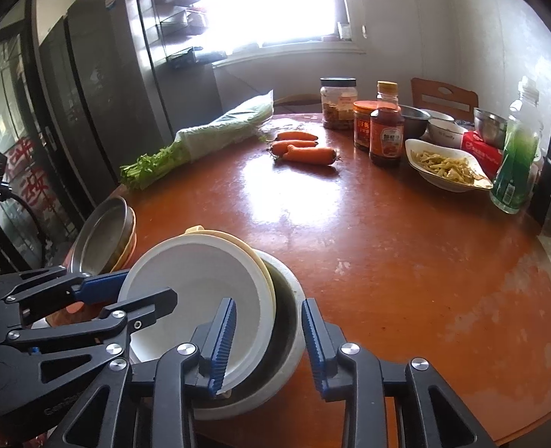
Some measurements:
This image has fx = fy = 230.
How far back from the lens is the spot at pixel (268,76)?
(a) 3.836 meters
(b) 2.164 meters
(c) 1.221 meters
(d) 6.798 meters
c
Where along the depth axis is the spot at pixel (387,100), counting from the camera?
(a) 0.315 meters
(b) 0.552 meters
a
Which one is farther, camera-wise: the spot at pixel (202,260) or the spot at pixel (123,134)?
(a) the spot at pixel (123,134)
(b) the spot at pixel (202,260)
a
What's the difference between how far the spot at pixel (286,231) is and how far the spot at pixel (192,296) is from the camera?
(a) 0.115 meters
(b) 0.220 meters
a
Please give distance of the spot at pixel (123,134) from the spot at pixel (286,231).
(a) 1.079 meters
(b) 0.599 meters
a
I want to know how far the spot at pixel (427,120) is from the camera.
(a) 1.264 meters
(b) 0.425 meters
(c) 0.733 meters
b
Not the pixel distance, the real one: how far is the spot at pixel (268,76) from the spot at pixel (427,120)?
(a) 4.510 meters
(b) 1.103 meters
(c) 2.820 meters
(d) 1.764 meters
b
